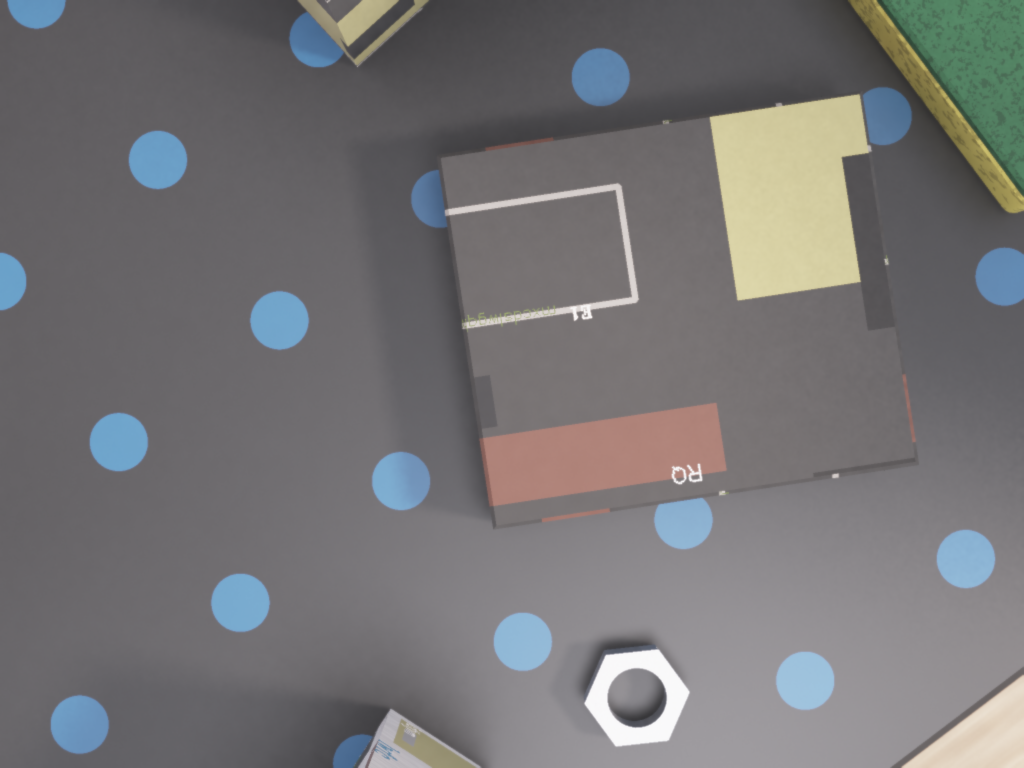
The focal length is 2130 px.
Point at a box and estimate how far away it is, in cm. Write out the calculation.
Position in the image: (677, 310)
Edge pixels: (465, 342), (890, 277)
Size in the image = √((890 − 465)² + (342 − 277)²) = 430 px
True size ≈ 8.8 cm
Distance from the camera = focal length × true size ÷ size in the image = 2130 × 8.8 ÷ 430 = 43.6 cm
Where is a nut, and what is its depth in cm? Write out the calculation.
Position in the image: (649, 725)
Edge pixels: (603, 651), (667, 739)
Size in the image = √((667 − 603)² + (739 − 651)²) = 109 px
True size ≈ 2.3 cm
Distance from the camera = focal length × true size ÷ size in the image = 2130 × 2.3 ÷ 109 = 44.9 cm
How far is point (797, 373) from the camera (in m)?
0.44
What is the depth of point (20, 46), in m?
0.46
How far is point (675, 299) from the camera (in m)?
0.44
